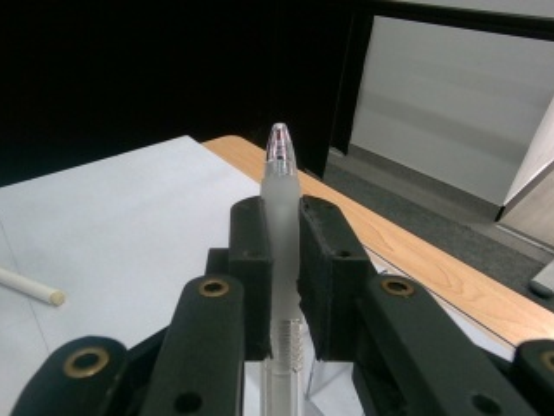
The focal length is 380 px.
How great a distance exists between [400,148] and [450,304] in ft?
4.88

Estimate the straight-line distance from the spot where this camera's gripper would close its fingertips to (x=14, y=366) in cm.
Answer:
28.2

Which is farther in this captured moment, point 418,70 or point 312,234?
point 418,70

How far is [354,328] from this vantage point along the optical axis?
0.248ft

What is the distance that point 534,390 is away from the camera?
5.5cm

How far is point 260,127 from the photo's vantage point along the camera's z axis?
5.068 feet

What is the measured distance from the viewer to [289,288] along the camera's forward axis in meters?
0.09

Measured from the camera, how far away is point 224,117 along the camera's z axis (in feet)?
4.49

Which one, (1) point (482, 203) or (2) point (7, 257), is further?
(1) point (482, 203)

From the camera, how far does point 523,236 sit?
1.53 metres

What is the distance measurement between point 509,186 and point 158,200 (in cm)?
147.2

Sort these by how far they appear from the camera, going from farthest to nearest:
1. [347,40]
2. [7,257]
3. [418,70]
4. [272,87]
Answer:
[418,70], [272,87], [347,40], [7,257]

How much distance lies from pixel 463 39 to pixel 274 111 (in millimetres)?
730

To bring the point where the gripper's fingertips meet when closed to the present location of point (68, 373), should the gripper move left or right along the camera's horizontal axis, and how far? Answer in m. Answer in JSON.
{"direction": "left", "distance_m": 0.030}

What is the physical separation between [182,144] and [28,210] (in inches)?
9.64

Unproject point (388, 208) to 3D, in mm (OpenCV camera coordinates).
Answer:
(470, 4, 1642)

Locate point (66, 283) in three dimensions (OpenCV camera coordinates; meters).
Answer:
(-0.201, 0.072, 0.344)

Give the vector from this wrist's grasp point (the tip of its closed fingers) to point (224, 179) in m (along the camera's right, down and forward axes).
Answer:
(-0.074, -0.046, 0.403)

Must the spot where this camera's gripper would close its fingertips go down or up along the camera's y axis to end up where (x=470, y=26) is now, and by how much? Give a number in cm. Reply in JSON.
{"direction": "up", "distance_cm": 41.8}

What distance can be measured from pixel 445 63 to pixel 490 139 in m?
0.34

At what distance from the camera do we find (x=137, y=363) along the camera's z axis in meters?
0.06

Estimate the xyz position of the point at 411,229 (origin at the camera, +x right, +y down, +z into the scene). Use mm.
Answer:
(526, 86, 1533)

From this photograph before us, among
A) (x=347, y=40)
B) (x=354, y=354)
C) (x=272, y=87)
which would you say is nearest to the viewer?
(x=354, y=354)

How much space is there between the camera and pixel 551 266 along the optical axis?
133.5 cm

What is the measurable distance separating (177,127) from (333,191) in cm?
83.6

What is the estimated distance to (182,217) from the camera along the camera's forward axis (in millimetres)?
442

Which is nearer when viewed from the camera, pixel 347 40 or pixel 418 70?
pixel 347 40
